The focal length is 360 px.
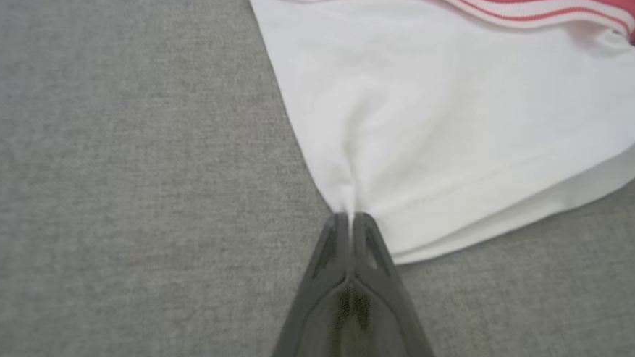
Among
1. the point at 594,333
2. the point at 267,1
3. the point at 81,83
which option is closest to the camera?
the point at 594,333

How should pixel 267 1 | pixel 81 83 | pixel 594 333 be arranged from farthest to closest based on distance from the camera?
1. pixel 267 1
2. pixel 81 83
3. pixel 594 333

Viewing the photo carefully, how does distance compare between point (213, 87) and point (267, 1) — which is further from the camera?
point (267, 1)

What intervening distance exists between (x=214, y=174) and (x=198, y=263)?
26mm

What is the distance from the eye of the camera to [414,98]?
0.12 metres

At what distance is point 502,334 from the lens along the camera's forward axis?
0.09m

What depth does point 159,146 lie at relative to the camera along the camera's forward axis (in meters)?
0.11

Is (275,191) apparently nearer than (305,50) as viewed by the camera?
Yes

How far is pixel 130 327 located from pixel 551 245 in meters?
0.11

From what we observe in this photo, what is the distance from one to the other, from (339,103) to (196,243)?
0.06 metres

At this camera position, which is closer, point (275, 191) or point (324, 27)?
point (275, 191)

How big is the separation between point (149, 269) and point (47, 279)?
0.02 m

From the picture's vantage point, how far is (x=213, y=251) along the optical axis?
0.303 feet

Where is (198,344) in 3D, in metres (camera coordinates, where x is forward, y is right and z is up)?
(0.082, -0.027, -0.038)

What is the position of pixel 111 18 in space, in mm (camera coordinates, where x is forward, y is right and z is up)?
(138, -76, 59)

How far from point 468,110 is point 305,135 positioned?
5.5 centimetres

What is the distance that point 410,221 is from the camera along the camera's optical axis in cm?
9.8

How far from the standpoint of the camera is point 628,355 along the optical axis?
84 millimetres

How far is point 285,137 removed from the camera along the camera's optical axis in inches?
4.37

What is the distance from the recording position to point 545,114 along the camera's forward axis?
113 mm

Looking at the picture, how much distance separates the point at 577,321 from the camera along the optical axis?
0.287 feet

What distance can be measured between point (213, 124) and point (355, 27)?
0.211 feet

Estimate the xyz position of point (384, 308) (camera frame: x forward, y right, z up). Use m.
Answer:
(0.069, 0.013, -0.026)
